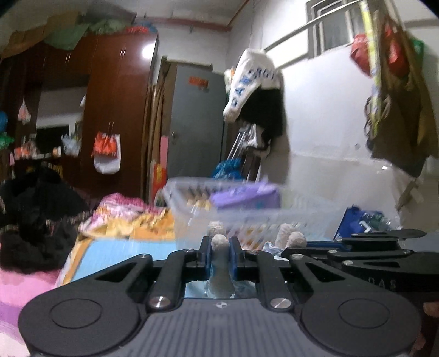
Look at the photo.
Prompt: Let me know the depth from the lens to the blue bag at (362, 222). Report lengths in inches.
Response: ~27 in

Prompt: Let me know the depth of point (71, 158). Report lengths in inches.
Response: ~78 in

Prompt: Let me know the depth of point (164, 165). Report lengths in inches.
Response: ~104 in

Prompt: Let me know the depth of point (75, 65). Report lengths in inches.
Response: ~65 in

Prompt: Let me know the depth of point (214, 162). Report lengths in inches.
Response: ~112 in

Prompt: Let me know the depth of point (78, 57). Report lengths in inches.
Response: ~64 in

